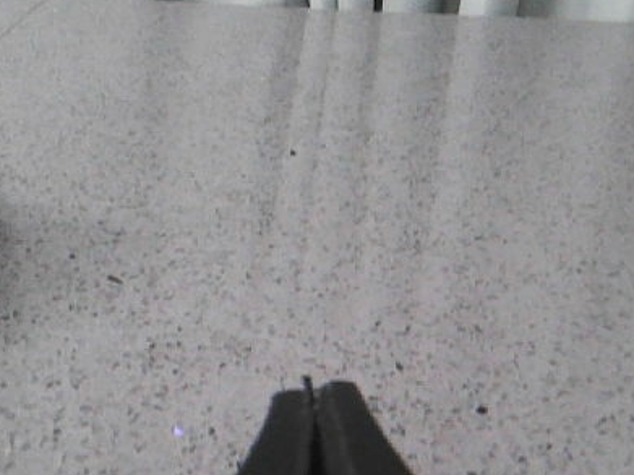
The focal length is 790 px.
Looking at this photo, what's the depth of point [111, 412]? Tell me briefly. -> Measured from the camera, point [111, 412] is 212 mm away.
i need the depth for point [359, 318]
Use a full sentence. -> From the look of it, point [359, 318] is 253 mm from the camera.
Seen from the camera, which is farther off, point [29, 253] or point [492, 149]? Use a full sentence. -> Looking at point [29, 253] and point [492, 149], the one further back is point [492, 149].
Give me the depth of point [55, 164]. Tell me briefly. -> The range from the camera to point [55, 164] is 338 mm.
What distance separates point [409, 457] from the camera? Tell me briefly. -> The camera's distance to point [409, 457] comes out to 204 mm.
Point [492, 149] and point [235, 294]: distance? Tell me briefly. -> The distance separating point [492, 149] and point [235, 294] is roughly 166 mm.
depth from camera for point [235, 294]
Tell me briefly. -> The photo places point [235, 294] at a depth of 261 mm.
